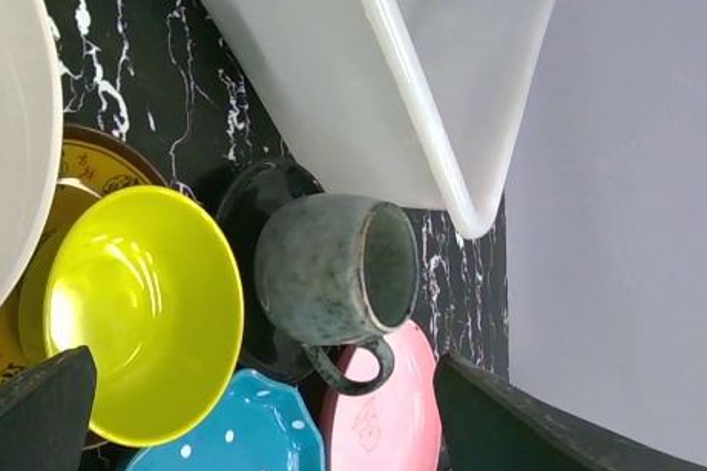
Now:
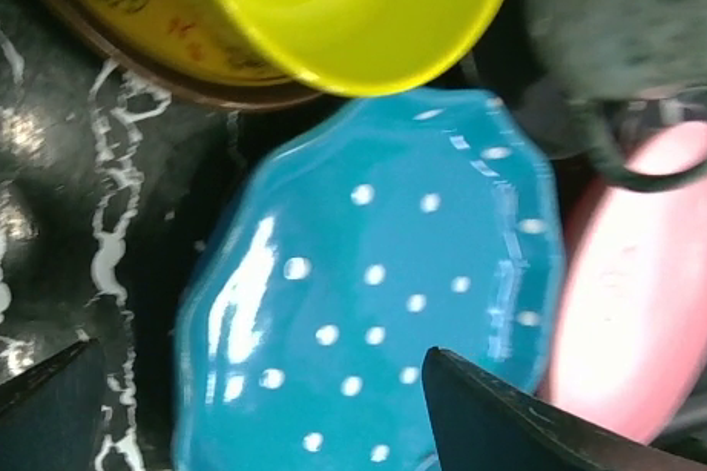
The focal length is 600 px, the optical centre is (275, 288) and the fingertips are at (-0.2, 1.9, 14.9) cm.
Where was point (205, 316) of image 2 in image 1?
out of view
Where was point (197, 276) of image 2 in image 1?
out of view
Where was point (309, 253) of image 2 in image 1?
out of view
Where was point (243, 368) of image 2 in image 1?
out of view
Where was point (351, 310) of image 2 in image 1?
out of view
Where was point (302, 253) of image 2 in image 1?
out of view
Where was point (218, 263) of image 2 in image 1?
out of view
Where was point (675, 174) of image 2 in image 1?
[372, 380]
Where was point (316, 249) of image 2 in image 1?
out of view
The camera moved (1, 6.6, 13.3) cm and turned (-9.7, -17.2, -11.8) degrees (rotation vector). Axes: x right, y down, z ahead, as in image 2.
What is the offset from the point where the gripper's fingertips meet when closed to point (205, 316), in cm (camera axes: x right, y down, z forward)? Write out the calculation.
Match in image 1: out of view, so can't triangulate
Depth by eye: about 18.2 cm
Right of the camera = (x - centre x) * depth / focal length = (205 - 275) * 18.2 / 600 = -2.1 cm
Down from the camera = (y - centre y) * depth / focal length = (316 - 288) * 18.2 / 600 = 0.8 cm
From the fingertips = (right, down, depth) - fingertips = (-2.1, 0.8, 18.2) - (-0.2, 1.9, 14.9) = (-1.9, -1.1, 3.3) cm
Is that point where the fingertips would close? no
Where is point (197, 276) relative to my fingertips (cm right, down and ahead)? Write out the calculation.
Match in image 1: out of view, so can't triangulate
Depth by eye: about 18.0 cm
Right of the camera = (x - centre x) * depth / focal length = (197 - 275) * 18.0 / 600 = -2.3 cm
Down from the camera = (y - centre y) * depth / focal length = (276 - 288) * 18.0 / 600 = -0.4 cm
From the fingertips = (right, down, depth) - fingertips = (-2.3, -0.4, 18.0) - (-0.2, 1.9, 14.9) = (-2.1, -2.3, 3.1) cm
Is that point where the fingertips would close? no
